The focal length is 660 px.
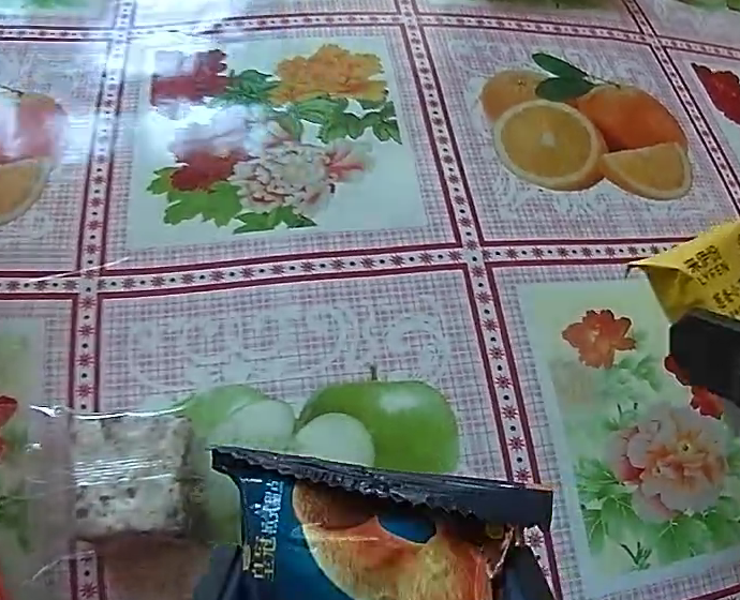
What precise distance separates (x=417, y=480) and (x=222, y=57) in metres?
0.197

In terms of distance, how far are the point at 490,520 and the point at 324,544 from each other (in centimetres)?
2.9

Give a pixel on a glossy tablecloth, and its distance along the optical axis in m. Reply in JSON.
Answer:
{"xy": [296, 331], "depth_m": 0.192}

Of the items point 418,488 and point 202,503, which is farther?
point 202,503

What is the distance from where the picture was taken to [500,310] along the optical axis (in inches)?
7.94

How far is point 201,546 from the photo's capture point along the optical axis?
15.8cm

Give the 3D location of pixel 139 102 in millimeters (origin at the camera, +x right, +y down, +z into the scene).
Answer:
(-85, -76, 229)

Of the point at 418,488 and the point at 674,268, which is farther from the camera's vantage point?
the point at 674,268

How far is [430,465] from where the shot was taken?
17.5cm

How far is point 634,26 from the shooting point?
28.9 cm

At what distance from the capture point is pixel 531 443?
0.181 meters

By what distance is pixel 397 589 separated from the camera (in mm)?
101

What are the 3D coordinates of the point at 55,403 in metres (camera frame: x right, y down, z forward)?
(-0.089, 0.027, 0.170)

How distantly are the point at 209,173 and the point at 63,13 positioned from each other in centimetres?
11.6

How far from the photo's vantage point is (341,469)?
0.112 metres

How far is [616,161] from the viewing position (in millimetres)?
240

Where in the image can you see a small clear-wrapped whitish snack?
(128, 474)

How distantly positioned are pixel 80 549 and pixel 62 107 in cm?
15.8

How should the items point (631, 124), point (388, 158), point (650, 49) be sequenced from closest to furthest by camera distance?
point (388, 158) < point (631, 124) < point (650, 49)
